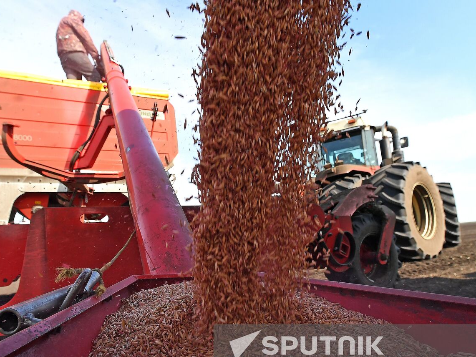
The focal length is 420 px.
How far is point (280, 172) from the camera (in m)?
3.142
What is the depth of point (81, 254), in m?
5.468
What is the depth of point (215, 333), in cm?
289.8
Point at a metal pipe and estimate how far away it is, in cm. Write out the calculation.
Location: (147, 182)
Endpoints: (104, 41), (175, 272)
Apparent size = √((175 - 104)² + (272 - 41)²) = 242 px
True size ≈ 253.6 cm
Distance = focal length × true size / apparent size = 420 × 253.6 / 242 = 440.1 cm
